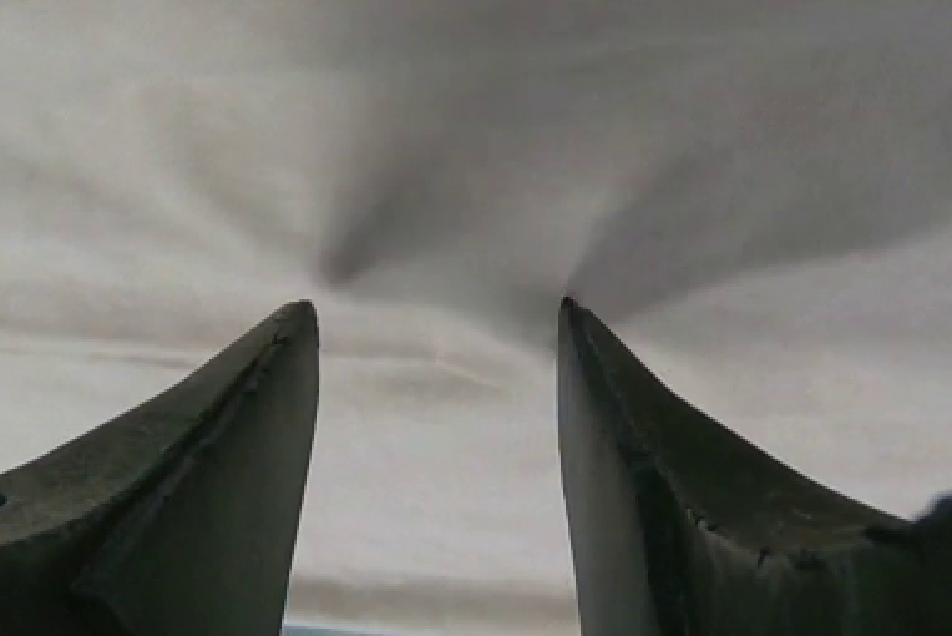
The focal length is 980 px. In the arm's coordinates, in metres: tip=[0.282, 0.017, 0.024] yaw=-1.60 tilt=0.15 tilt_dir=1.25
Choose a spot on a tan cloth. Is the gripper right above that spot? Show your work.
Tan cloth: pixel (856, 96)
Going straight down, the gripper lands at: (443, 283)
Offset right in the picture ≈ 0.052 m
Offset up in the picture ≈ 0.044 m
Picture right, in the arm's axes = (cos(yaw), sin(yaw)) = (cos(-1.60), sin(-1.60)) = (-0.029, -1.000)
Picture up, in the arm's axes = (-sin(yaw), cos(yaw)) = (1.000, -0.029)
Move = offset right × picture right + offset up × picture up = 0.052 × (-0.029, -1.000) + 0.044 × (1.000, -0.029) = (0.042, -0.053) m
Target = tip + move = (0.282, 0.017) + (0.042, -0.053) = (0.324, -0.036) m
Distance to move = √(0.042² + (-0.053)²) = 0.068 m
Lined up (within 0.02 m)? 0.068 ≥ 0.02, so no
